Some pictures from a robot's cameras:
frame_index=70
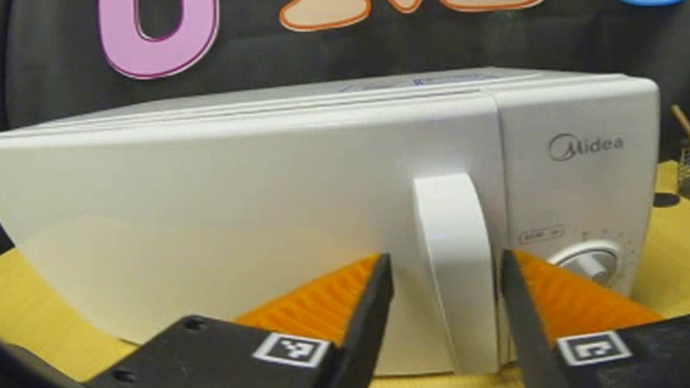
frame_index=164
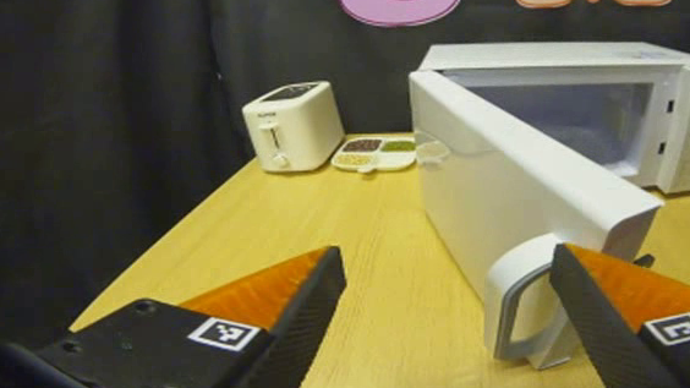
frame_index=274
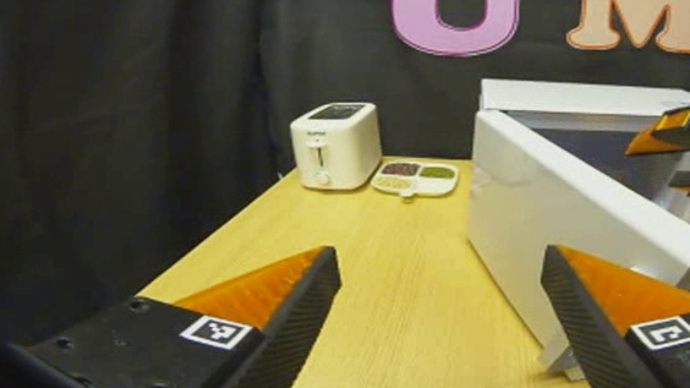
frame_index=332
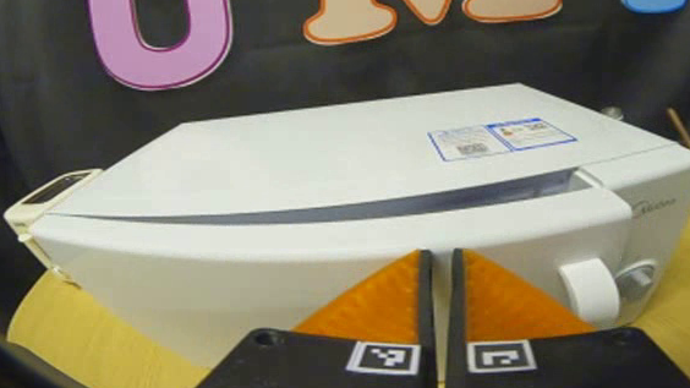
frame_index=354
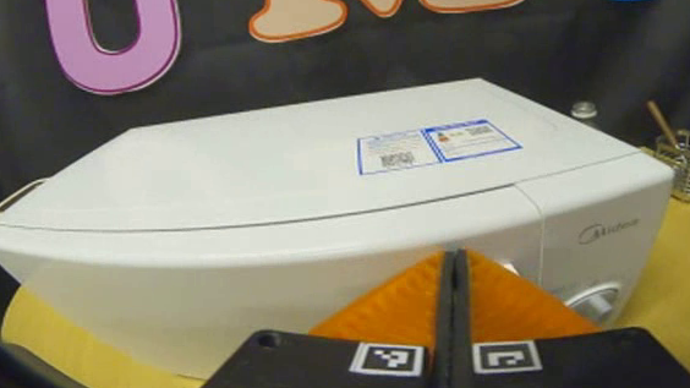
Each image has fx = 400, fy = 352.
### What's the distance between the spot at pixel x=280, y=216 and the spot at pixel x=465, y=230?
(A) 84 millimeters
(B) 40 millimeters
(A) 84 millimeters

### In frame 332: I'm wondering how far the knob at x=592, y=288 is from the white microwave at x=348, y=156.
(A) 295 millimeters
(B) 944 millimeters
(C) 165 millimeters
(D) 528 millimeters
(C) 165 millimeters

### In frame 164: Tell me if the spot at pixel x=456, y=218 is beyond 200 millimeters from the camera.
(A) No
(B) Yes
(B) Yes

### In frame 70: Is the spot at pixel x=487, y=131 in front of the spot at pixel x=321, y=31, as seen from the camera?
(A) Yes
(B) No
(A) Yes

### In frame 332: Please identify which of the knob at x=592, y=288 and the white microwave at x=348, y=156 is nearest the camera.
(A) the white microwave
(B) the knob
(B) the knob

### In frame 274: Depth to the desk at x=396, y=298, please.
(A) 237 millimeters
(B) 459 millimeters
(B) 459 millimeters

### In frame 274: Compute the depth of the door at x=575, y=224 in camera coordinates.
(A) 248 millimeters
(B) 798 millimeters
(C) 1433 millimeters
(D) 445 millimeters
(A) 248 millimeters

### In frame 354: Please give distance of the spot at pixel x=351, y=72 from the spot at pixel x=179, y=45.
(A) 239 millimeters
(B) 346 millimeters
(A) 239 millimeters

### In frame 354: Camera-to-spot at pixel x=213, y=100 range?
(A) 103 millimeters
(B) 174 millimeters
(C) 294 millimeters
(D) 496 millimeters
(D) 496 millimeters

